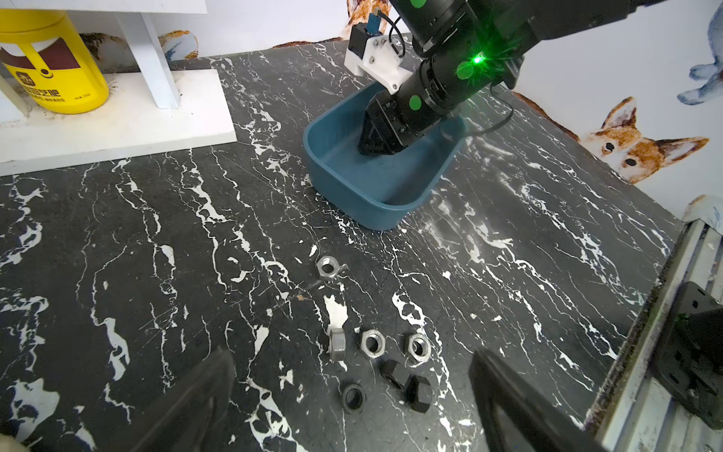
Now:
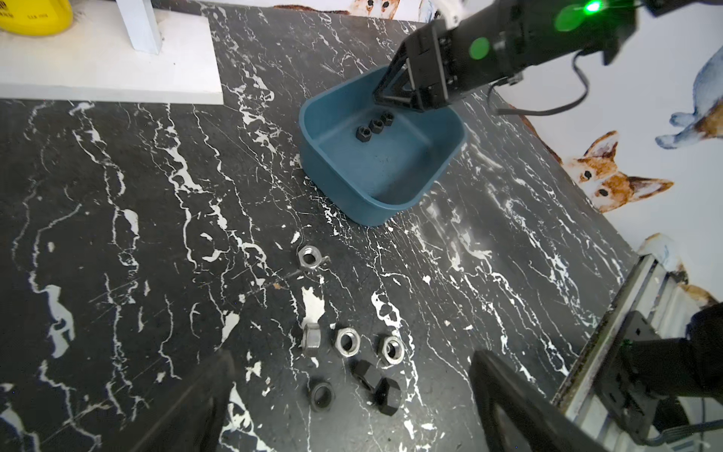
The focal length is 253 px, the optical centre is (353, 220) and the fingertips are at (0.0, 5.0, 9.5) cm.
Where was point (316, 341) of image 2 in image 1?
[341, 344]
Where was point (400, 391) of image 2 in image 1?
[431, 388]
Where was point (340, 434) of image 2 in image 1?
[376, 435]
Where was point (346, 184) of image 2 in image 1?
[354, 193]
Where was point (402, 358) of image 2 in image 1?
[429, 355]
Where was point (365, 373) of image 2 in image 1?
[392, 371]
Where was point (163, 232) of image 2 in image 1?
[196, 261]
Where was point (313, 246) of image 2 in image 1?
[330, 257]
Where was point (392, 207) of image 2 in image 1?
[400, 208]
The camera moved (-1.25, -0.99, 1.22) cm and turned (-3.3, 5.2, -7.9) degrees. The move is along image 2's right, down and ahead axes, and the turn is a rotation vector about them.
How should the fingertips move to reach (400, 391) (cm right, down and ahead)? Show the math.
In image 1: (431, 388)
Lens distortion: small
With the camera's turn undone = (431, 388) rotated by (3.3, -5.2, 7.9) degrees = (383, 372)
Parallax in y = 372 - 391 = -19 px
Pixels from centre = 372 - 220 = 152 px
Depth = (focal length * move down - pixels from centre * move ahead) / parallax = (253 * (-0.99) - 152 * 1.22) / (-19) = (-250.47 - 185.44) / (-19) = -435.91 / (-19) = 22.9 cm
Right of the camera ~ 4.2 cm
Down from the camera ~ 14.5 cm
From the fingertips = (right, down, depth) - fingertips = (4.2, 14.5, 22.9) - (0.0, 5.0, 9.5) = (4.2, 9.5, 13.4) cm
Between the fingers? no
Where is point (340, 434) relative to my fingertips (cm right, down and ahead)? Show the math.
In image 1: (376, 435)
Lens distortion: small
With the camera's turn undone = (376, 435) rotated by (3.3, -5.2, 7.9) degrees = (325, 411)
Parallax in y = 411 - 434 = -23 px
Pixels from centre = 411 - 220 = 191 px
Depth = (focal length * move down - pixels from centre * move ahead) / parallax = (253 * (-0.99) - 191 * 1.22) / (-23) = (-250.47 - 233.02) / (-23) = -483.49 / (-23) = 21.0 cm
Right of the camera ~ -1.1 cm
Down from the camera ~ 16.7 cm
From the fingertips = (right, down, depth) - fingertips = (-1.1, 16.7, 21.0) - (0.0, 5.0, 9.5) = (-1.1, 11.7, 11.5) cm
Between the fingers? no
